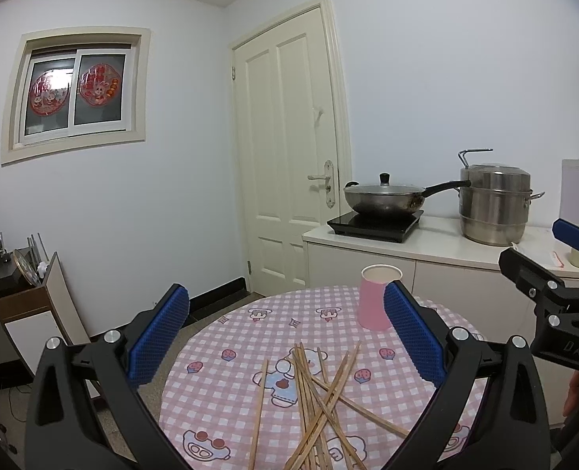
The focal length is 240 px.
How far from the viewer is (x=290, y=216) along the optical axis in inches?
59.23

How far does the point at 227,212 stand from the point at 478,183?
1.610 meters

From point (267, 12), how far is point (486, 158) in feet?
5.319

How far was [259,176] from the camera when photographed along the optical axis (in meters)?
1.590

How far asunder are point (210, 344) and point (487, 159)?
3.674 ft

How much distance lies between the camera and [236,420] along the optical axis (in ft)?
0.815

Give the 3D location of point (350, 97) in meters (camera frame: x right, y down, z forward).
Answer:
(0.304, -0.674, 1.041)

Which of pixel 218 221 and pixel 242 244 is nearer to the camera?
pixel 218 221

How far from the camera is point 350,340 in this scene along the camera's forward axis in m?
0.402

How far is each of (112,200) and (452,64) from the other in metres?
1.890

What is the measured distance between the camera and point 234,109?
1586 millimetres

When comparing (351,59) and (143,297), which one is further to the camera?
(143,297)

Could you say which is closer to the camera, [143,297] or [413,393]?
[413,393]

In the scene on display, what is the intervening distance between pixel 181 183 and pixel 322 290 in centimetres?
128.8

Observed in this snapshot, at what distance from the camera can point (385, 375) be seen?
12.04 inches

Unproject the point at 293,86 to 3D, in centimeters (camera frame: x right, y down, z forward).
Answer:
(2.3, -85.5, 123.1)

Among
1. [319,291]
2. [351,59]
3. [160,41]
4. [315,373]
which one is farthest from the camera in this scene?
[160,41]

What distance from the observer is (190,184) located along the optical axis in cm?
153.6

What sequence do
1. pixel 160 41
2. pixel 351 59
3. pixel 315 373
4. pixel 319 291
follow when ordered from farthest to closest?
1. pixel 160 41
2. pixel 351 59
3. pixel 319 291
4. pixel 315 373

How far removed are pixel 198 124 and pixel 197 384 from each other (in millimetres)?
1629

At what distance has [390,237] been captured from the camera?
0.686m

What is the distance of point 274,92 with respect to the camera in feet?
4.365

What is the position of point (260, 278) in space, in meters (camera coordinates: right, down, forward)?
(-0.225, 0.336, 1.871)
